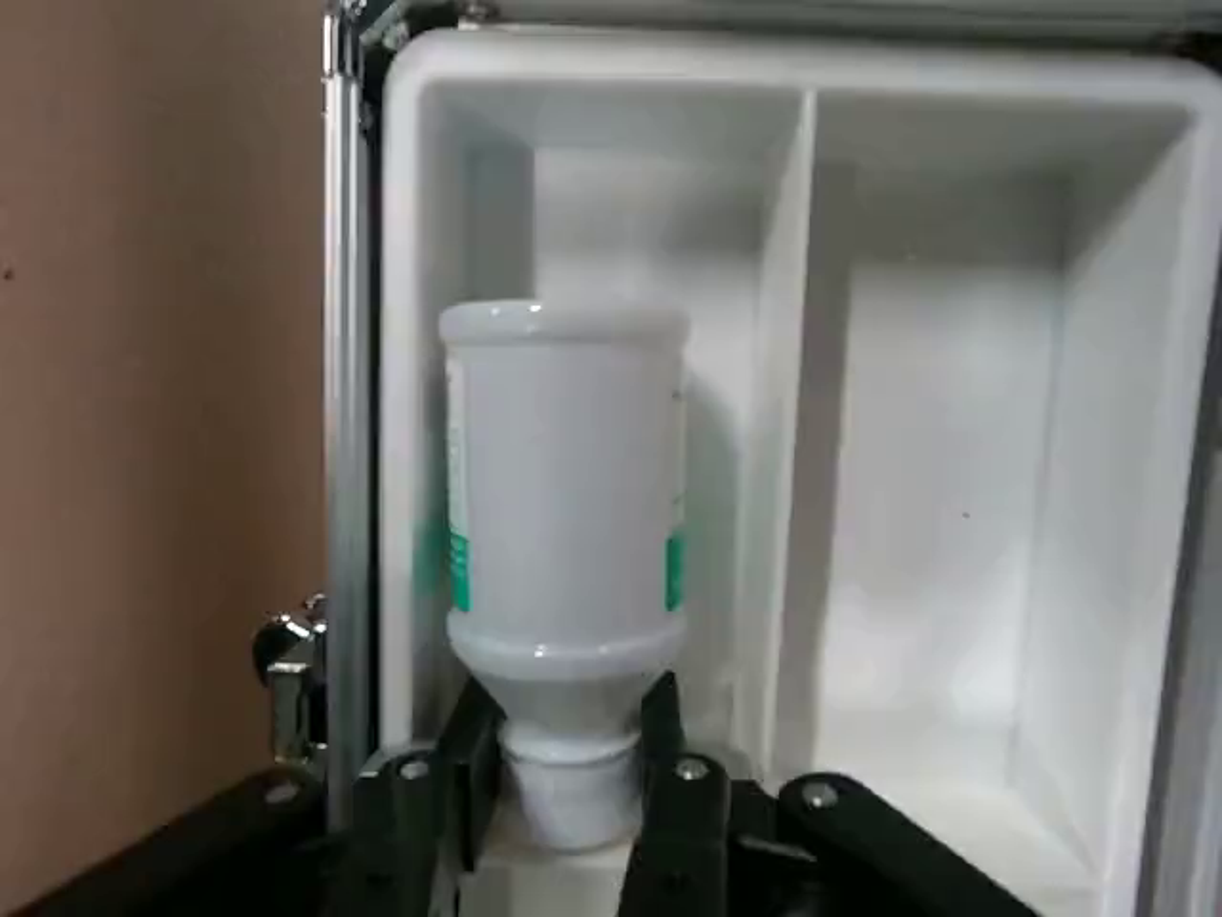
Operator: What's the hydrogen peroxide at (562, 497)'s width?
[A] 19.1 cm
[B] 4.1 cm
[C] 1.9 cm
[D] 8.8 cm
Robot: B
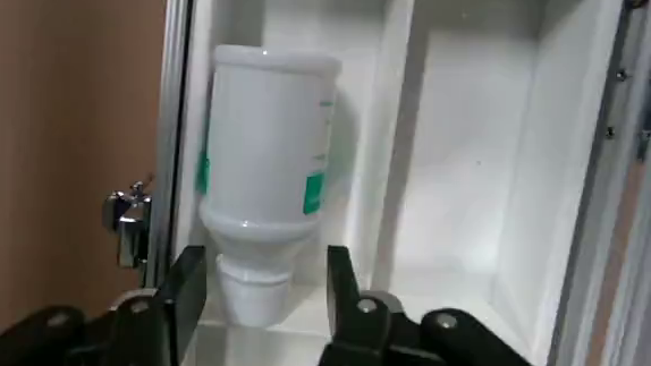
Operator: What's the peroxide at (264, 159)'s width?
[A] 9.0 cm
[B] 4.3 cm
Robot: B
